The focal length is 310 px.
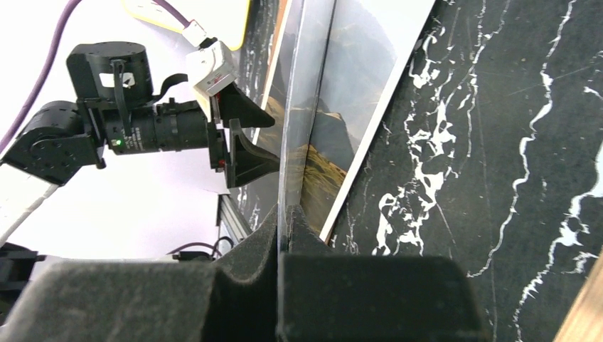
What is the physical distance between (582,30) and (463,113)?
0.234 ft

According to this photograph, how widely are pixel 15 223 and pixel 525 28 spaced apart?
50.4 centimetres

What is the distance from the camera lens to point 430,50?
0.24 m

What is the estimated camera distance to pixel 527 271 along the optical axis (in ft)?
0.57

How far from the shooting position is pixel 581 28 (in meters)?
0.15

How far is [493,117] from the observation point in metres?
0.19

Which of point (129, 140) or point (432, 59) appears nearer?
point (432, 59)

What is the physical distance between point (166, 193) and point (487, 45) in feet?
2.56

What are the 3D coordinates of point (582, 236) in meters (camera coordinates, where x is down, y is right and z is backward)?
(0.031, 0.140, -0.153)

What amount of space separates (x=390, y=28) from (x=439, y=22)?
0.159 ft

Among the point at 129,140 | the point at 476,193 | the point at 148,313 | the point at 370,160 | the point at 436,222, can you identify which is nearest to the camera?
the point at 148,313

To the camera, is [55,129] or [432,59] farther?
[55,129]

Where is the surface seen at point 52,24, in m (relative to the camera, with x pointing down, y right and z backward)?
(-0.298, -0.496, -0.608)

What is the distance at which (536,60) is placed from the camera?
17.2 cm

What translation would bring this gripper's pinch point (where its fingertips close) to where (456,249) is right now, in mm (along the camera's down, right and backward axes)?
(35, 116, -66)

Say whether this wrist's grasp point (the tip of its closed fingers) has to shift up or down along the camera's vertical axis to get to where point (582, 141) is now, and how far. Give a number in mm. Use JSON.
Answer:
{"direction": "up", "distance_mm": 34}

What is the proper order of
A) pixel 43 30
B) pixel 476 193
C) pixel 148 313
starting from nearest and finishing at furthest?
pixel 148 313 → pixel 476 193 → pixel 43 30

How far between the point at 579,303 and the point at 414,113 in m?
0.16

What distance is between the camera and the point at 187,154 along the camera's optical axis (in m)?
0.80

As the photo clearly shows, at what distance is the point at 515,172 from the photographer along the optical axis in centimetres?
18.1

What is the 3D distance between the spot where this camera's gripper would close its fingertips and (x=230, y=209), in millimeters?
658

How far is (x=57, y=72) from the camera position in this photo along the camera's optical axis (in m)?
0.64

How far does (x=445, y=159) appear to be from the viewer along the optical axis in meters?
0.22

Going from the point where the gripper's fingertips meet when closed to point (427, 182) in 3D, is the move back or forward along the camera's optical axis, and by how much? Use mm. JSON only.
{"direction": "forward", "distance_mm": 89}

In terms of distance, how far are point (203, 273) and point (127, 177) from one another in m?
0.83

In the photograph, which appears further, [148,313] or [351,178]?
[351,178]

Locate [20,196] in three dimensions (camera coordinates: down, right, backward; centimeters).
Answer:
(2.4, -30.3, -32.7)
